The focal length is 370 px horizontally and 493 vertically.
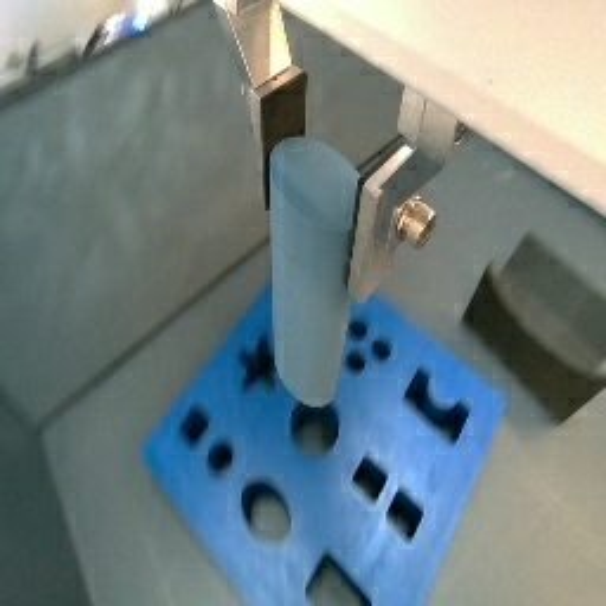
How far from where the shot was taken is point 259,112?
0.128 m

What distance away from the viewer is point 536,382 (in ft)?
1.199

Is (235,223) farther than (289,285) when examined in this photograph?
Yes

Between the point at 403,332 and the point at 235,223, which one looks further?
the point at 235,223

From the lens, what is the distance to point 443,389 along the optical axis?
1.084 feet

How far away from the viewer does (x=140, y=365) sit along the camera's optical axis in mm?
409

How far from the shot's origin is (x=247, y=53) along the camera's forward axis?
11.9cm

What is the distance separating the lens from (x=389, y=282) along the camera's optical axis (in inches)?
17.41

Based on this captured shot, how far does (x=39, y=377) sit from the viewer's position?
37.4 cm

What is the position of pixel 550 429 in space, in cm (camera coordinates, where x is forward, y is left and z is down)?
(36.0, -25.0, 9.1)

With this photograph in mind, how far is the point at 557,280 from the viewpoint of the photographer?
0.402m

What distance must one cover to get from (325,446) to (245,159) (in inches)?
10.46

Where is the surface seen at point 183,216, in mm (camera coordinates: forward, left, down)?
(421, 128, -76)

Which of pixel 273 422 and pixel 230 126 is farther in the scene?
pixel 230 126

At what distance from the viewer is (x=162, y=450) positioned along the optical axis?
1.041 ft

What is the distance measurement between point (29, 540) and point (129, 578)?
83 mm

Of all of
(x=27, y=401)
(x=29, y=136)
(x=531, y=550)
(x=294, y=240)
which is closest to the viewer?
(x=294, y=240)

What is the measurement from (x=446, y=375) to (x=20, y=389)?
414mm

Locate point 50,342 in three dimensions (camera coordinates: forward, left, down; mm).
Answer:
(374, 250, 28)

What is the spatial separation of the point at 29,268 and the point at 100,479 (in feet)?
0.556

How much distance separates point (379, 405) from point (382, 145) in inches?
12.72

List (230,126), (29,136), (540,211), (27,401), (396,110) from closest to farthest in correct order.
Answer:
(29,136) → (27,401) → (230,126) → (540,211) → (396,110)
